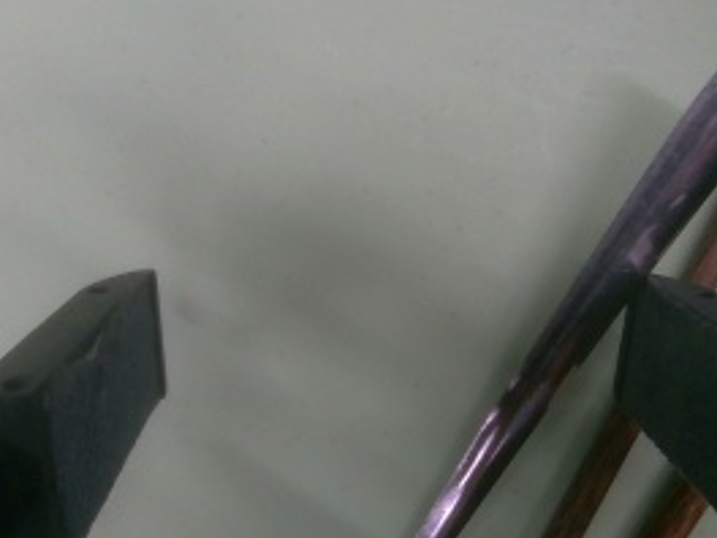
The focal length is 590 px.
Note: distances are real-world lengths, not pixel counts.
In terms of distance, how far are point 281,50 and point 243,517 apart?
9.4cm

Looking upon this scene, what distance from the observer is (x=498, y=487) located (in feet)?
0.38

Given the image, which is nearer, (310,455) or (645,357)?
(645,357)

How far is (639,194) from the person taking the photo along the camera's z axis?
0.349 feet

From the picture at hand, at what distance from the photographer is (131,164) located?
0.377 feet

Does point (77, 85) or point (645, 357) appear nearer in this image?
point (645, 357)

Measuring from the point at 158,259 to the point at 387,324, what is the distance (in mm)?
47

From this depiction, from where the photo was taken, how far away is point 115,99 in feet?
0.37

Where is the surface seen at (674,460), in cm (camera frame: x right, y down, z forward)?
(4.3, 2.6, 8.2)

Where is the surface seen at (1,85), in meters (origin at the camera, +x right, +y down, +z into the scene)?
(-0.072, -0.037, 0.115)

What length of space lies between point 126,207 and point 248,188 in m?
0.03

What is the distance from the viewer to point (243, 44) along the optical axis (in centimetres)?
11.0

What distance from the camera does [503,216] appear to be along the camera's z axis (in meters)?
0.11

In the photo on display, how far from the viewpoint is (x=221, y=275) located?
0.381 feet

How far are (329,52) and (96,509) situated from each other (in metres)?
0.08

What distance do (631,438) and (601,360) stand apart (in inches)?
0.61

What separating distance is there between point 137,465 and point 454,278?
3.01 inches

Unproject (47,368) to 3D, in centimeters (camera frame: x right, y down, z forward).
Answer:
(-3.4, 1.1, 6.3)

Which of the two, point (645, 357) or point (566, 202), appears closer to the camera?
point (645, 357)

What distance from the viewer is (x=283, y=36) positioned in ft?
0.36

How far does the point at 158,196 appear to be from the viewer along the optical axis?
0.378 feet
